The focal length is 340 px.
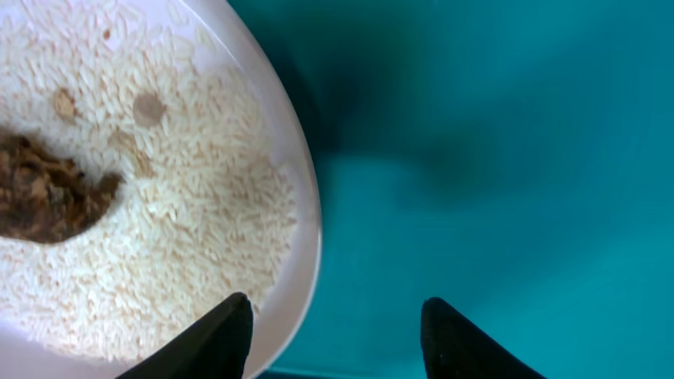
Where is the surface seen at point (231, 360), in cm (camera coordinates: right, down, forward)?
(-2.5, 4.0, 8.0)

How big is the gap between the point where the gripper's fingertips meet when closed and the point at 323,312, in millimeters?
47

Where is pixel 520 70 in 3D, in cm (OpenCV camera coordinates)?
(5.4, -3.6, 10.1)

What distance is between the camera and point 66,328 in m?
0.14

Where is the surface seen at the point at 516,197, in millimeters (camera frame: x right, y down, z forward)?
(61, 2, 116)

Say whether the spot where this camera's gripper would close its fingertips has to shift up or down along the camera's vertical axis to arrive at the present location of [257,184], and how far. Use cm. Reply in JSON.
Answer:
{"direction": "up", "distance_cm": 3.6}

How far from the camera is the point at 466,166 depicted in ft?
0.37

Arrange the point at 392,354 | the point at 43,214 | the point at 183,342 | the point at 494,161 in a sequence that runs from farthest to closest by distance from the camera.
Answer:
the point at 392,354 → the point at 494,161 → the point at 43,214 → the point at 183,342

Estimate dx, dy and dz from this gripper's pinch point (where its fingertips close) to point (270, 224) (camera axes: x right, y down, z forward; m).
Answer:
(-0.023, -0.022, 0.024)

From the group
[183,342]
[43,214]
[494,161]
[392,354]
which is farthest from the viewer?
[392,354]

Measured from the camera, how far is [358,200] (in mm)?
120

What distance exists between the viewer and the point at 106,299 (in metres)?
0.13

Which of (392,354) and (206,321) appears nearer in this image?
(206,321)

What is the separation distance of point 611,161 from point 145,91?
149 millimetres

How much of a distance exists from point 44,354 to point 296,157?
0.15m

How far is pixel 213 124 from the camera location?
0.11m

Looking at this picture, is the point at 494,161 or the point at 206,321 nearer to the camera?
the point at 206,321

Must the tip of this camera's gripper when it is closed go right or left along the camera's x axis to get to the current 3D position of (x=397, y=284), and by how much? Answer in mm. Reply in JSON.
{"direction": "right", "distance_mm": 24}

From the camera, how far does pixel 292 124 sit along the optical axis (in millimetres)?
106

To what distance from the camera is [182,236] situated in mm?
118

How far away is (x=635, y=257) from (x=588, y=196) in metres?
0.03

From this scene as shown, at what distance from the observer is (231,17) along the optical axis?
0.10 meters

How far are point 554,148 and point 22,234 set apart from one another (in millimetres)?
158

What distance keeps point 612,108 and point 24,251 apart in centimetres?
21.1

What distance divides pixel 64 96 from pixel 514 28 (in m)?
0.14

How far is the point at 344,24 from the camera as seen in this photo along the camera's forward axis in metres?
0.10
